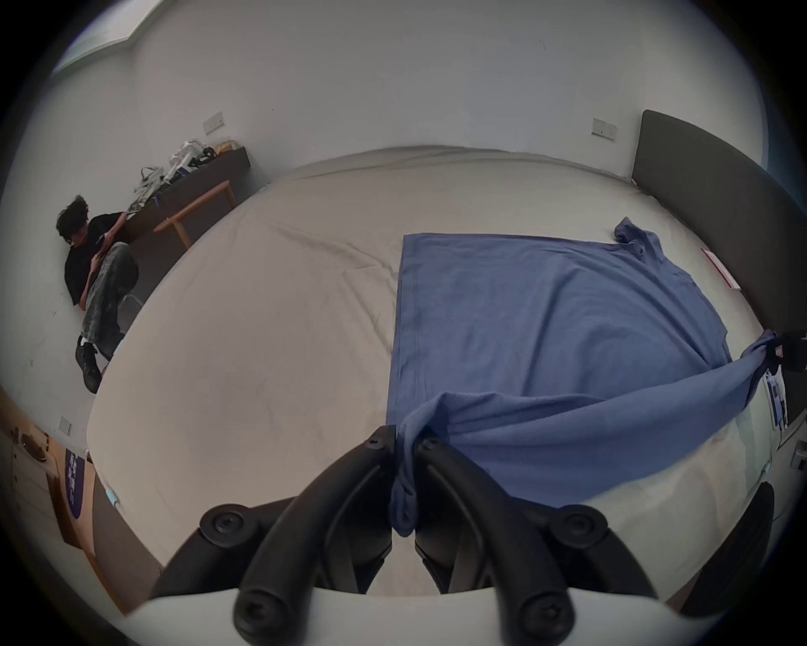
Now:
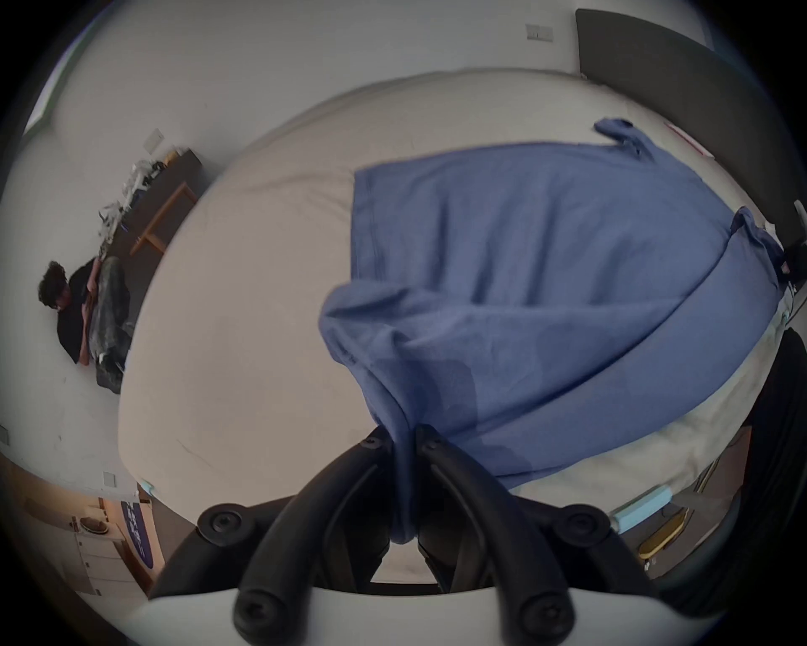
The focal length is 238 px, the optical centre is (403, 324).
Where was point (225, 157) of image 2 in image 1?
[275, 169]
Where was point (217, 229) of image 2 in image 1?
[238, 266]
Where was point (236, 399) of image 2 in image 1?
[225, 493]
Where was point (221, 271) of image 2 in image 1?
[230, 332]
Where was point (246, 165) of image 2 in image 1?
[289, 195]
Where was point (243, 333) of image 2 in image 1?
[241, 430]
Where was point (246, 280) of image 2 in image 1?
[254, 366]
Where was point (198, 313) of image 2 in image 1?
[197, 367]
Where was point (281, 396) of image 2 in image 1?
hidden
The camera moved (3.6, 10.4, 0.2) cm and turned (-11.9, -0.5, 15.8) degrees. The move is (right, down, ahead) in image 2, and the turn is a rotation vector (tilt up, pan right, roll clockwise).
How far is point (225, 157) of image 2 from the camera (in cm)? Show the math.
Same point in image 1: (275, 169)
Lens distortion: too large to triangulate
Depth by eye ≈ 89.4 cm
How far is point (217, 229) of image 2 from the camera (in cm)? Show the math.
Same point in image 1: (238, 266)
Lens distortion: too large to triangulate
Depth by eye ≈ 39.8 cm
